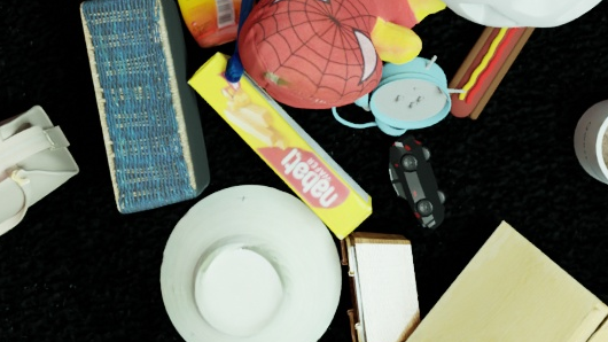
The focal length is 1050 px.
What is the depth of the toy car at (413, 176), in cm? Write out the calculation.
Edge pixels: (400, 137), (432, 228)
Physical size ≈ 9.2 cm
Size in pixels = sqrt((432 - 400)^2 + (228 - 137)^2) = 96 px
Distance from the camera = focal length * physical size / size in pixels = 1050 * 9.2 / 96 = 100.6 cm
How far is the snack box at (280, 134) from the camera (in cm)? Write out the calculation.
Edge pixels: (204, 63), (360, 224)
Physical size ≈ 20.9 cm
Size in pixels = sqrt((360 - 204)^2 + (224 - 63)^2) = 224 px
Distance from the camera = focal length * physical size / size in pixels = 1050 * 20.9 / 224 = 98.0 cm
